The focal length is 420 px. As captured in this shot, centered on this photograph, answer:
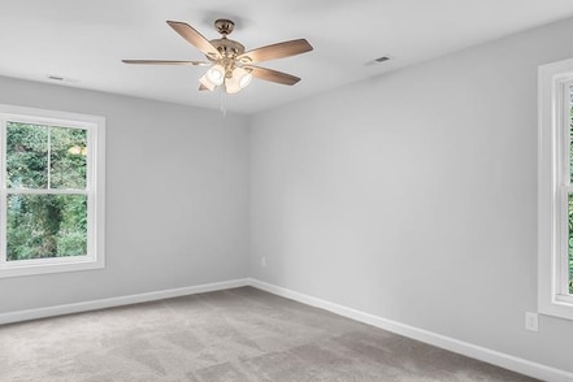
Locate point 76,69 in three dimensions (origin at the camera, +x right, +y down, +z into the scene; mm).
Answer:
(-1945, -1126, 4038)

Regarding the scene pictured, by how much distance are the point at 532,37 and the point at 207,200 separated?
4094 mm

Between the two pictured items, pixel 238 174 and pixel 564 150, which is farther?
pixel 238 174

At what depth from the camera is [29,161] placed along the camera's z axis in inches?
180

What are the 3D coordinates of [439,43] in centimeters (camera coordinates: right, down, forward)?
(121, -116, 324)

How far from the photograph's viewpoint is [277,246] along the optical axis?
5479mm

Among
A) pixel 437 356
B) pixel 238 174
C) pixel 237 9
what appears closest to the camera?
pixel 237 9

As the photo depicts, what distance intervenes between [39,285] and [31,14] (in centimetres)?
281

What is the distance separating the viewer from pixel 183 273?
544 centimetres

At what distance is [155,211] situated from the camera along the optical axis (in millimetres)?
5240

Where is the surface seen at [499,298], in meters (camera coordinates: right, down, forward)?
(1.61, 0.81, 3.06)

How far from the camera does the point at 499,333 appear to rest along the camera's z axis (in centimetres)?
304

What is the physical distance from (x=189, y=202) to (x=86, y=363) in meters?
2.54

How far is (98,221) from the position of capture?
484 centimetres

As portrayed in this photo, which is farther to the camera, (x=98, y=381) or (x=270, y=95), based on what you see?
(x=270, y=95)

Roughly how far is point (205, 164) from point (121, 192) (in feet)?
3.69

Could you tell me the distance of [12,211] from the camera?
4.47m

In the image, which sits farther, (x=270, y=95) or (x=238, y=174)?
(x=238, y=174)

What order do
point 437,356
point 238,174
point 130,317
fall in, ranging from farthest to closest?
point 238,174
point 130,317
point 437,356

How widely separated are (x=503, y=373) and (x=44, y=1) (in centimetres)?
394

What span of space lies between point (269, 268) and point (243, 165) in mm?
1488

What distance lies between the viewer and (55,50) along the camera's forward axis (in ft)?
11.6

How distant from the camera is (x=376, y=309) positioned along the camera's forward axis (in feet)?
13.3
